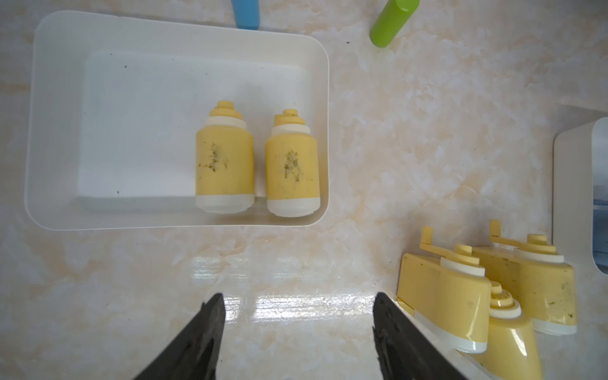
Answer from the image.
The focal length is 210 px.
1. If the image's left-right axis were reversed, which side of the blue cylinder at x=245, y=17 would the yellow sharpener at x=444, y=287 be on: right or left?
left
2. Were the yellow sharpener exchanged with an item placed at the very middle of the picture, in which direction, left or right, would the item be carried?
right
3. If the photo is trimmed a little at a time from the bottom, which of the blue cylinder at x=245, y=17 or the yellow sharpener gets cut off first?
the yellow sharpener
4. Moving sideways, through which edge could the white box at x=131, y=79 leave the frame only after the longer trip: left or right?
right
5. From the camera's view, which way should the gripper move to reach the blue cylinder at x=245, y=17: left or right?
left
